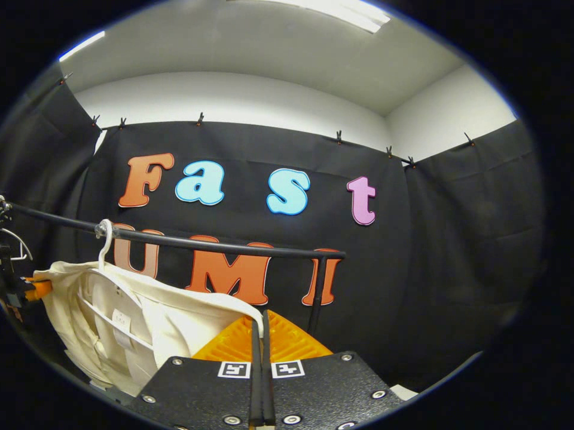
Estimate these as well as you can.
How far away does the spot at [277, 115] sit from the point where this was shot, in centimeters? 126.6
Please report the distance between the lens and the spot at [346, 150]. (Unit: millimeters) 1092
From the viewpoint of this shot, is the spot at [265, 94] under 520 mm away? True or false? false
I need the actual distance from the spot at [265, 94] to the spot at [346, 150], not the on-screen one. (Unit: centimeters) 88.0
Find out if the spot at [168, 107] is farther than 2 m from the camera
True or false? false
